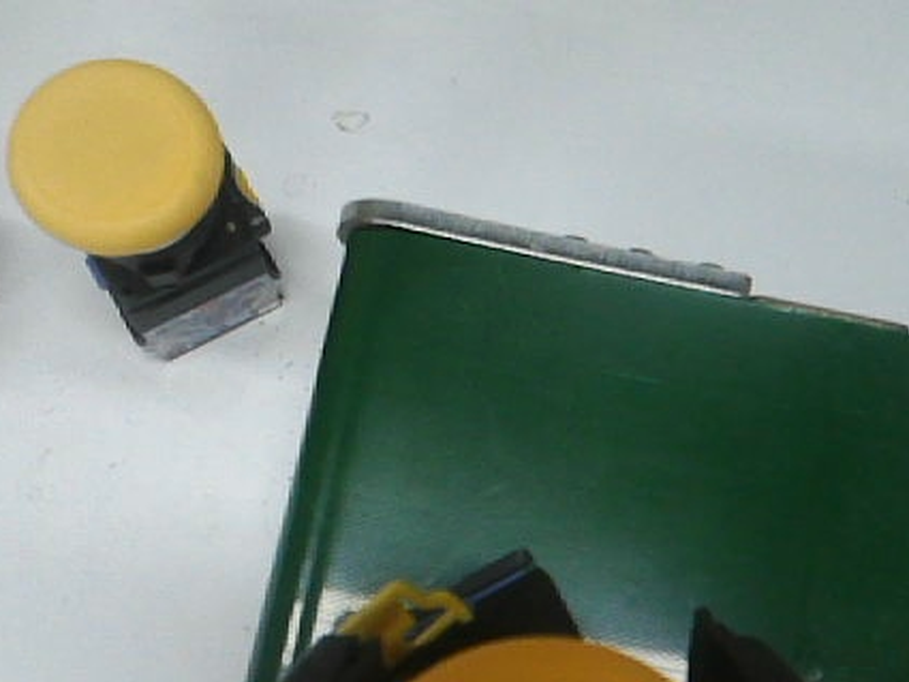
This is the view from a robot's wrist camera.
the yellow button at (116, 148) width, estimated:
3.8 centimeters.
